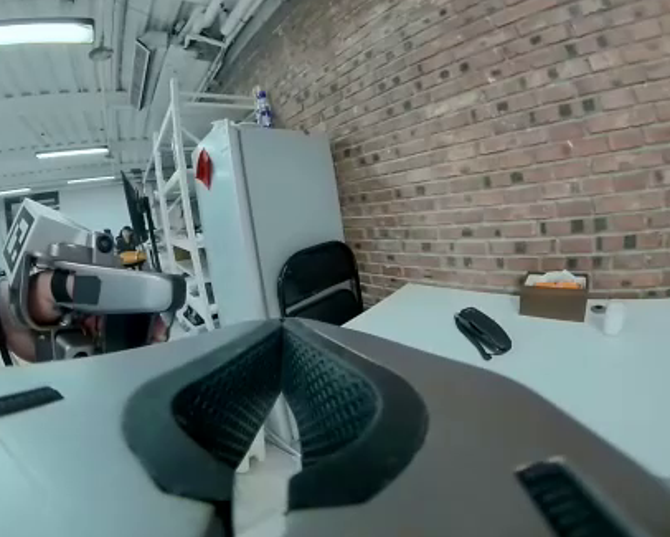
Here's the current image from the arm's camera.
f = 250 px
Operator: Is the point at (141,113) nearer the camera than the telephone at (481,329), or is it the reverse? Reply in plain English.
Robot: Between the point at (141,113) and the telephone at (481,329), the one more in the foreground is the telephone at (481,329).
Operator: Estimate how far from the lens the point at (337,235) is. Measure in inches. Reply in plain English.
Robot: The z-distance from the camera to the point at (337,235) is 47.7 inches.
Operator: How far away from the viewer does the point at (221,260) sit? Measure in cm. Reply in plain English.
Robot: The point at (221,260) appears at a camera distance of 107.5 centimeters.
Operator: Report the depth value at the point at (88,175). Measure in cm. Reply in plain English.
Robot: The range from the camera to the point at (88,175) is 268.2 centimeters.
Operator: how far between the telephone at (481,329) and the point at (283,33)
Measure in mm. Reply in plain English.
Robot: Measured point to point, the telephone at (481,329) and the point at (283,33) are 1863 millimeters apart.
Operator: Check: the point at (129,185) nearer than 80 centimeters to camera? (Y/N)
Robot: N
